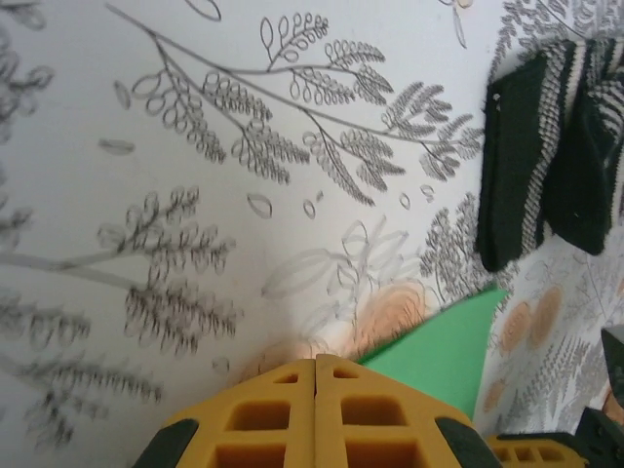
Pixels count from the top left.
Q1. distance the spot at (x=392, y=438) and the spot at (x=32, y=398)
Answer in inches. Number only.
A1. 2.3

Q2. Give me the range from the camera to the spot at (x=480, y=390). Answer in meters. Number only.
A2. 0.188

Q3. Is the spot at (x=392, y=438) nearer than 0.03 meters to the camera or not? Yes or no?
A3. No.

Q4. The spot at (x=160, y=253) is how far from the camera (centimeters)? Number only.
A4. 7.0

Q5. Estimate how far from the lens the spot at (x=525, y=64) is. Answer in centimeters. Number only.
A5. 12.3

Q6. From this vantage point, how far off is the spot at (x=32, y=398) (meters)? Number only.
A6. 0.063

